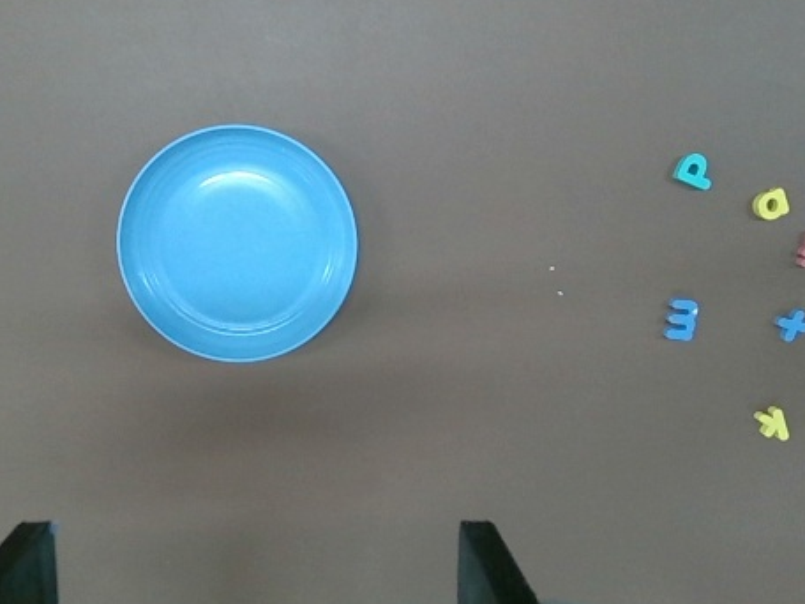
shift to point the gripper at the blue plate at (235, 235) - 47 mm to the left, 61 mm up.
